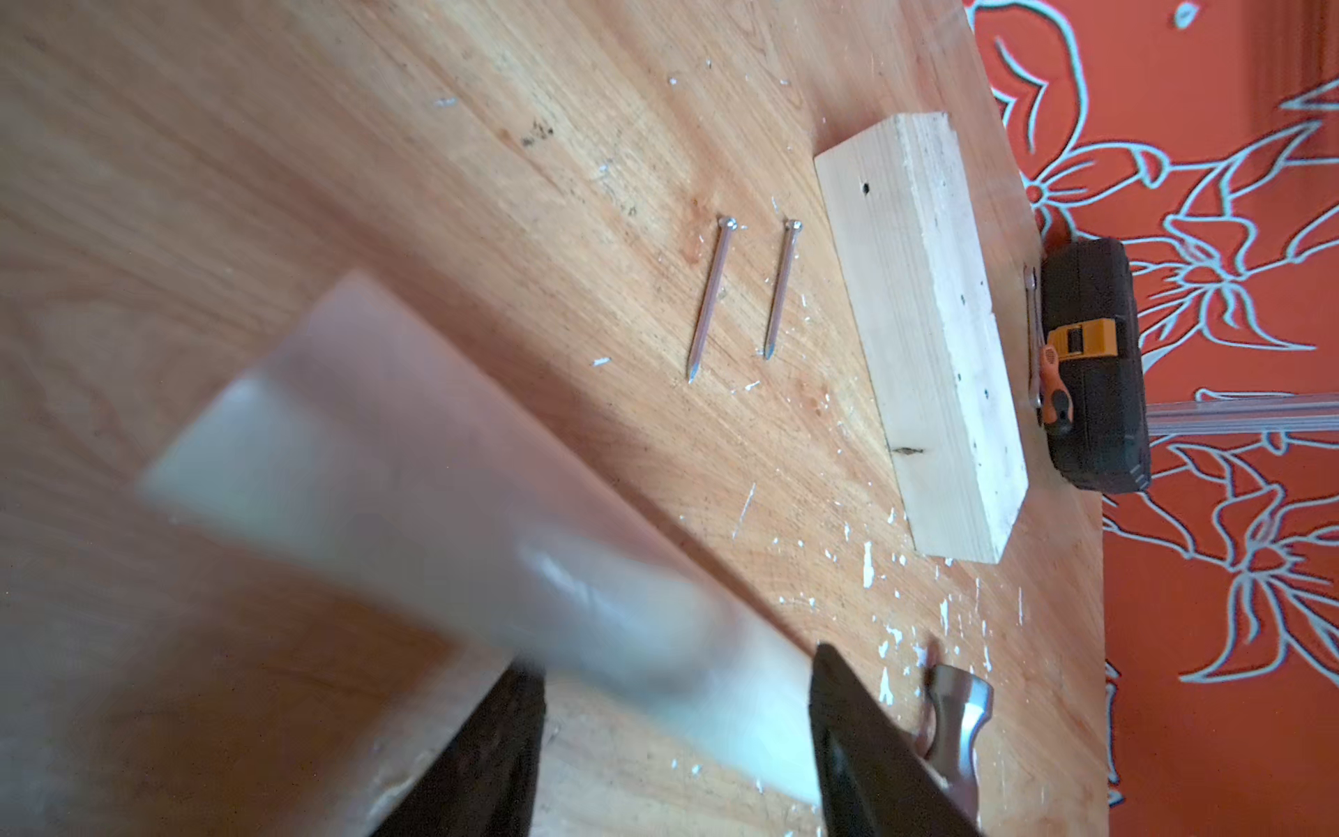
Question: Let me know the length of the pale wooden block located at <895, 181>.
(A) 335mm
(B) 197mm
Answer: B

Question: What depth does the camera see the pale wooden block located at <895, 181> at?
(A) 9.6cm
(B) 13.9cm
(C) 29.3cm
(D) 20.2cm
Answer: D

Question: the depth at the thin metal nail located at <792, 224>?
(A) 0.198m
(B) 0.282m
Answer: A

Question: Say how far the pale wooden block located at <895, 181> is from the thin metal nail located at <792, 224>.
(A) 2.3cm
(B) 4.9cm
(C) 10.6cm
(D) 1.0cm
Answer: B

